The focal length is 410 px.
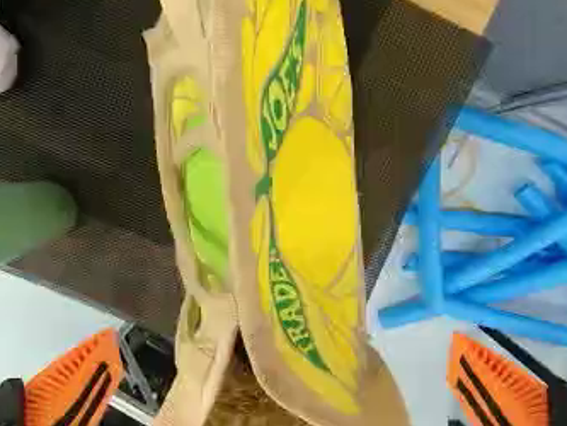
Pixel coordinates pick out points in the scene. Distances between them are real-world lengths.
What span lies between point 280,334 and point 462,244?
3.382 ft

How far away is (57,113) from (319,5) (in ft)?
1.121

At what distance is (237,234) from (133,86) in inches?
13.95

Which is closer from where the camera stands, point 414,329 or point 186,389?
point 186,389

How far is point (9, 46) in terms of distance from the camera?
1.528ft

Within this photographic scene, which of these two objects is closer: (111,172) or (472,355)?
(472,355)

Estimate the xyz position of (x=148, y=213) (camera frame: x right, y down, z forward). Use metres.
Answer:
(-0.173, 0.003, 0.529)

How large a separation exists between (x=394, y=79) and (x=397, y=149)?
0.082 m

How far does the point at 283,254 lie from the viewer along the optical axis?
341 mm

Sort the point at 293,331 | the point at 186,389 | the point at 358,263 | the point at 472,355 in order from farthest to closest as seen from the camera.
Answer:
the point at 358,263 → the point at 293,331 → the point at 186,389 → the point at 472,355

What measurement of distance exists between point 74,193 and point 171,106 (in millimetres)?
208

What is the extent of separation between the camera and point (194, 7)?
235 millimetres

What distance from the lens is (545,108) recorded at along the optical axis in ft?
3.250

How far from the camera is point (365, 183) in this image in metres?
0.523

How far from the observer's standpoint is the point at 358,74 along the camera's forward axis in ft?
1.660

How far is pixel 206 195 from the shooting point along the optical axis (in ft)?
1.400

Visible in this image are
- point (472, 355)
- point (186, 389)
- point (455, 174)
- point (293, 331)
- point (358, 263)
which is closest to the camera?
point (472, 355)

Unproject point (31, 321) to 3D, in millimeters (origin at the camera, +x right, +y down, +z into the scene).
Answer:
(-778, 335, 1226)

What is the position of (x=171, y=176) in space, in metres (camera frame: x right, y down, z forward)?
(-0.123, -0.039, 0.454)

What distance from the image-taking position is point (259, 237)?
0.272m

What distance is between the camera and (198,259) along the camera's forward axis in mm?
455

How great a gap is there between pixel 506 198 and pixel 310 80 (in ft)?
3.245

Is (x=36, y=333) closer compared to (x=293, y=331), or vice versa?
(x=293, y=331)
